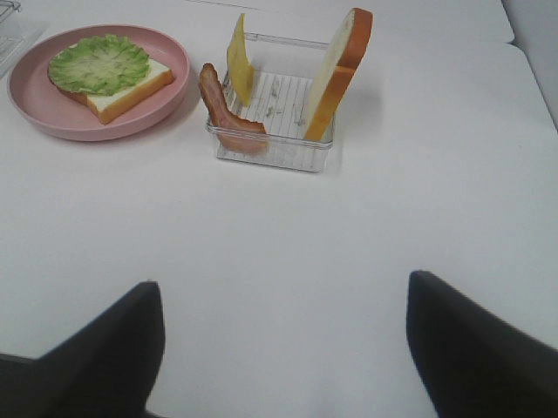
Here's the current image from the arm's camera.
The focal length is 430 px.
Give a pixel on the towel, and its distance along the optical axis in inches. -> The camera can't see the towel from here.
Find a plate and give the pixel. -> (26,95)
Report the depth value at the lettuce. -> 21 inches from the camera.
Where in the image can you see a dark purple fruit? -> I can't answer that: there isn't a dark purple fruit in the photo.
